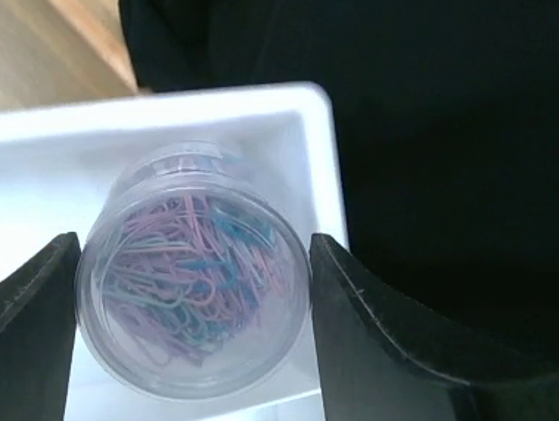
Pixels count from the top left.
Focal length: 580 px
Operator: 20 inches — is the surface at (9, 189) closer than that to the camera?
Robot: Yes
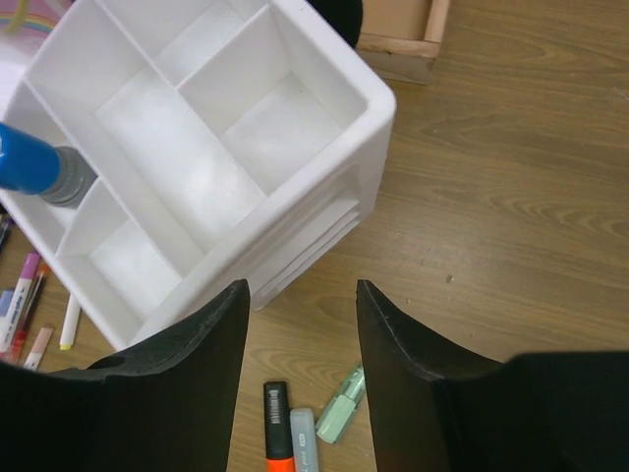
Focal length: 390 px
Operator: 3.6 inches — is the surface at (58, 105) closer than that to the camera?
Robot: No
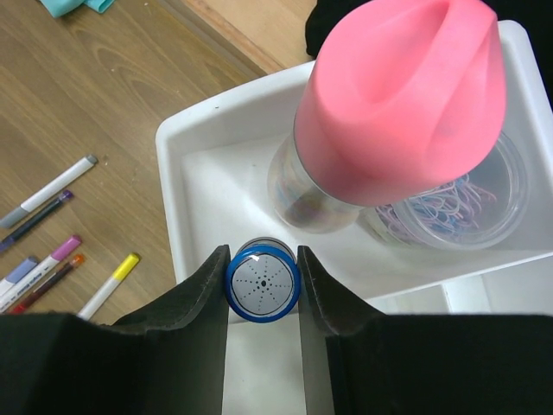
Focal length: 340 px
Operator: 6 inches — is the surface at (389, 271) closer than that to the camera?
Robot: No
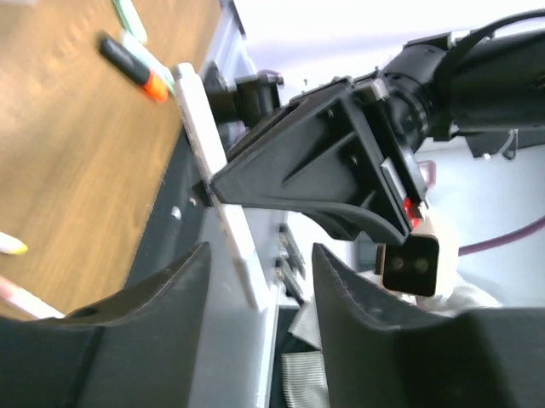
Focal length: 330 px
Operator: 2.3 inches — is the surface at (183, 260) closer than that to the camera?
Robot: No
